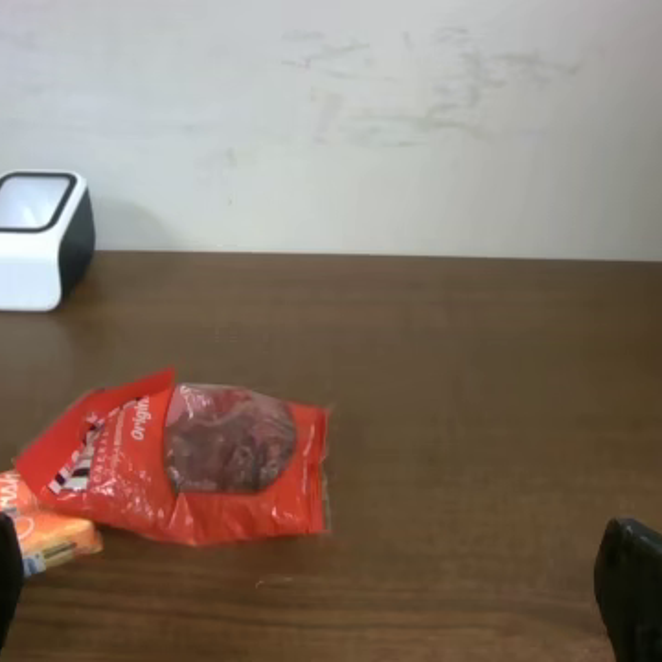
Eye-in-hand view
which way should the packet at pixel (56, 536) move sideways to be horizontally centered in the image? one word please.

right

To end up at the red bag at pixel (182, 462), should the packet be nudged left or right?

right

Does the red bag at pixel (182, 462) stay within the width that fits between gripper fingers opened to 10 centimetres? Write 1 for yes and 0 for no.

1

